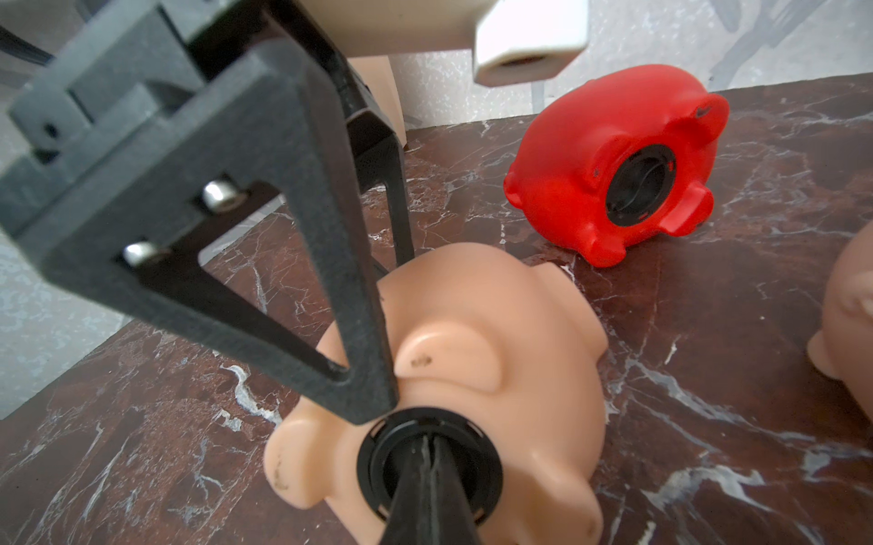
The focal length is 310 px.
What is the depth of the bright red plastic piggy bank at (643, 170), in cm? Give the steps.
Real size ~ 11.2 cm
Opposite edges: (540, 113), (712, 209)
Apparent size = sqrt((712 - 540)**2 + (209 - 113)**2) = 197 px
Distance = focal length * real size / apparent size = 310 * 11.2 / 197 = 17.6 cm
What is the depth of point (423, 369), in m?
0.083
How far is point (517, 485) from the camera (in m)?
0.091
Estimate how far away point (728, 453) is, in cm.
12.8
